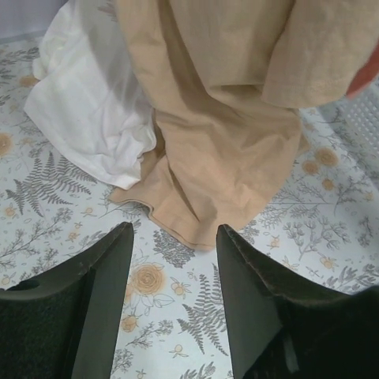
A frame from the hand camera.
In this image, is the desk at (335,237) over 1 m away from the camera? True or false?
False
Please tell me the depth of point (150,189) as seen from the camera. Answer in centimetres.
43.2 cm
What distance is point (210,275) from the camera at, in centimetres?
40.7 cm
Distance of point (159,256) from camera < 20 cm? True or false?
False
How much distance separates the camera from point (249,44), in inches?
12.2 in
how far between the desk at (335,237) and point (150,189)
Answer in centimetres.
28.1 cm
